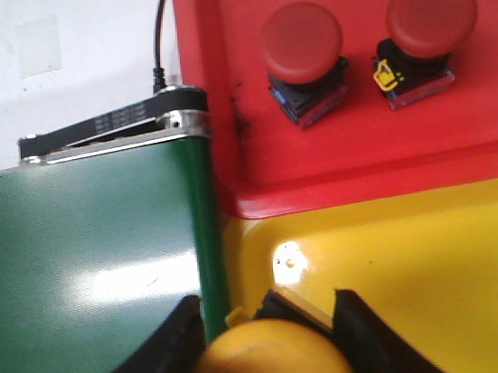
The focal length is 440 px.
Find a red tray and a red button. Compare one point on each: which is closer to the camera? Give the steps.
Red tray: pixel (490, 126), depth ~ 26.0 cm
Red button: pixel (301, 36), depth ~ 20.5 cm
Depths: 20.5 < 26.0
Answer: red button
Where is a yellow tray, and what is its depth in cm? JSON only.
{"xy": [454, 264], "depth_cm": 25.4}
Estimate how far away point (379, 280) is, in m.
0.259
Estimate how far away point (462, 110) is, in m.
0.263
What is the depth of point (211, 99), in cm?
26.1
